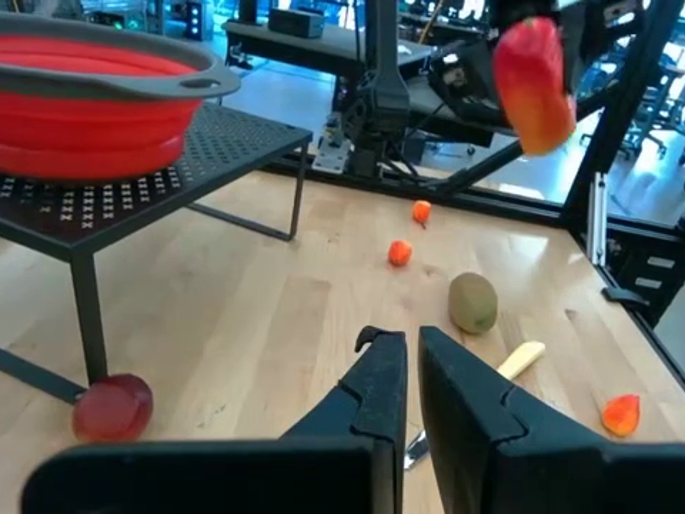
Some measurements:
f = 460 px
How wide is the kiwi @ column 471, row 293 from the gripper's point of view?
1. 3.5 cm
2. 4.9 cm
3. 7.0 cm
2

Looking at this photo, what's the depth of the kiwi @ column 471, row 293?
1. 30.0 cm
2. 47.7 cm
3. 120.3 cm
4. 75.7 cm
2

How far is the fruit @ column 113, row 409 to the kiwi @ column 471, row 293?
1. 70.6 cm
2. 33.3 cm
2

